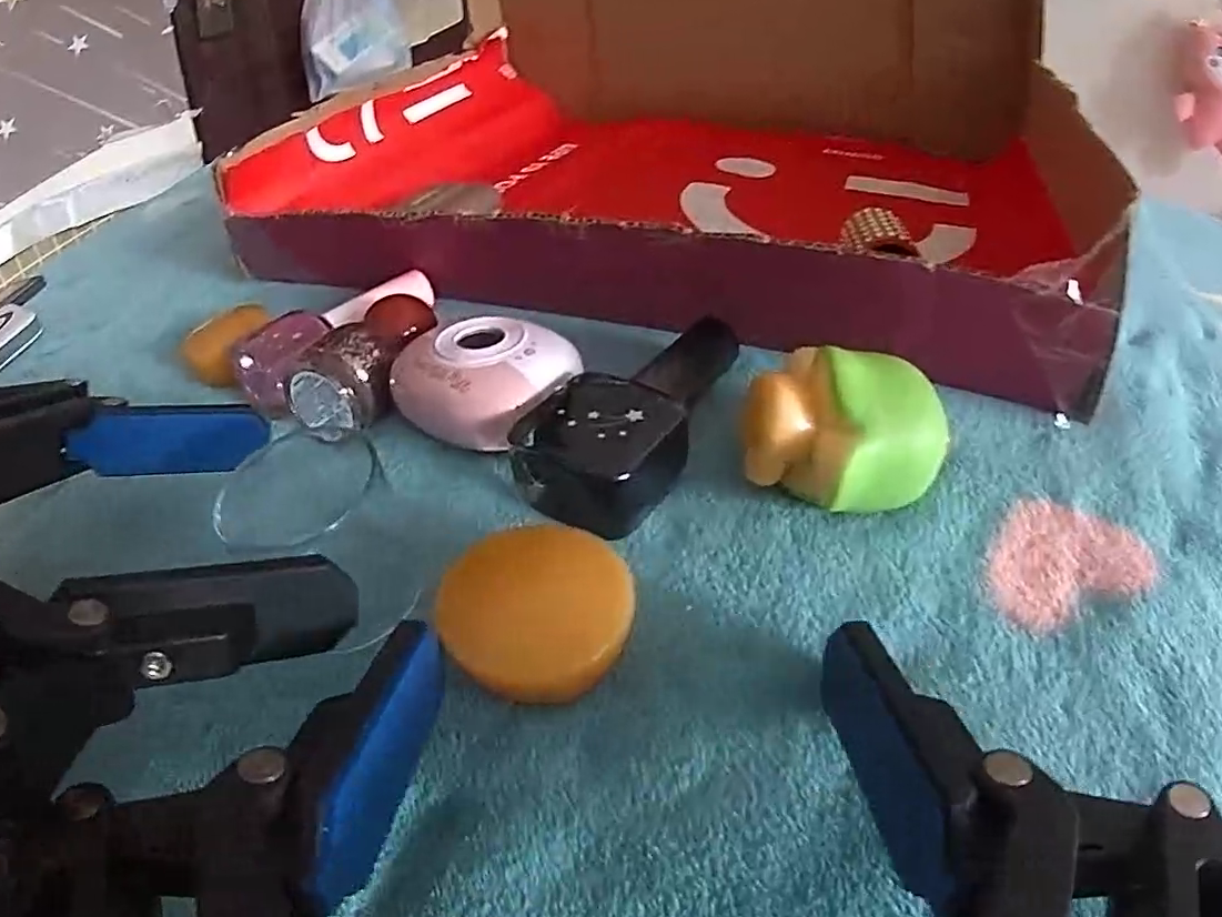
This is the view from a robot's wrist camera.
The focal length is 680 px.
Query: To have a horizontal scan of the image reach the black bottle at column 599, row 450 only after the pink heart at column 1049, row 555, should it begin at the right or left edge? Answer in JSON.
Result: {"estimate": "right"}
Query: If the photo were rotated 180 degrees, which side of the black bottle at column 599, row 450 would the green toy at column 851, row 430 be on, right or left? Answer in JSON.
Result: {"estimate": "left"}
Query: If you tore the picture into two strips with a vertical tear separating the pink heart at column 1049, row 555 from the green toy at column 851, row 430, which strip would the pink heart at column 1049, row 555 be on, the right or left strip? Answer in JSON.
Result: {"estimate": "right"}
